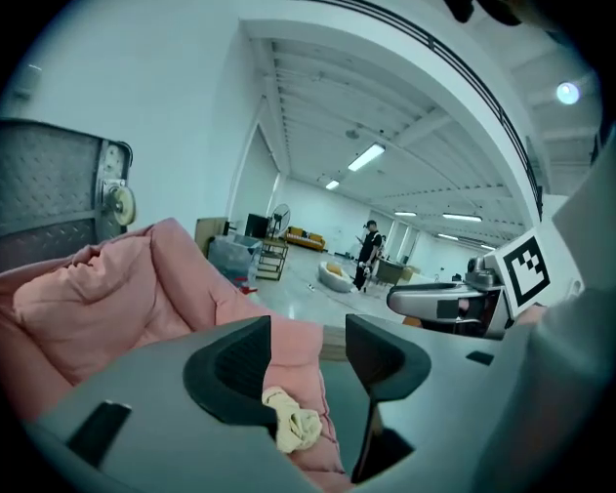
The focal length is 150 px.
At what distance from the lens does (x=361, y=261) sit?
3381mm

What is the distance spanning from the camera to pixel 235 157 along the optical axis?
1570 mm

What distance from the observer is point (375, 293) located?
3.645m

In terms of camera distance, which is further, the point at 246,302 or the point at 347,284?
the point at 347,284

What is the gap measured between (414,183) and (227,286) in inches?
168.40

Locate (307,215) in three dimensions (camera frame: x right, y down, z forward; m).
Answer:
(-0.035, -1.130, 5.239)

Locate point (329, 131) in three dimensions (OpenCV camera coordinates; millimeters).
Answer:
(406, -2160, 2333)

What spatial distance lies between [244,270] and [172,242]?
1.292 meters

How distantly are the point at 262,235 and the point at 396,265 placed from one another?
3969mm

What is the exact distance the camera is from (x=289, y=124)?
2.421 metres

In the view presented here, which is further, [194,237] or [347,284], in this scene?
[347,284]

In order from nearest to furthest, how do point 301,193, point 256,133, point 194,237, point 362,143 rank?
point 194,237, point 256,133, point 362,143, point 301,193

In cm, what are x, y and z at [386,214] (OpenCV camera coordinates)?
(284.1, -117.2, 494.5)

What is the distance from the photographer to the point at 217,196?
146.0 cm

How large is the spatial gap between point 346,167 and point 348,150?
945 millimetres

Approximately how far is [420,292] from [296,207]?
5324mm

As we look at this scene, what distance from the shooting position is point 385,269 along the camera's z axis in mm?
4162

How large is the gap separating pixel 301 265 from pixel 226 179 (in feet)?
9.838

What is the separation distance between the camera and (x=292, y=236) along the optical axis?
5.463 metres

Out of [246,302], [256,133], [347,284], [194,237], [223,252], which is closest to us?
[246,302]

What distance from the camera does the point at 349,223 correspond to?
16.954 feet

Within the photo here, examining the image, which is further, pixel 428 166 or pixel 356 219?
pixel 356 219

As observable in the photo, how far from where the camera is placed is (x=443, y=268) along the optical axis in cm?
444.7
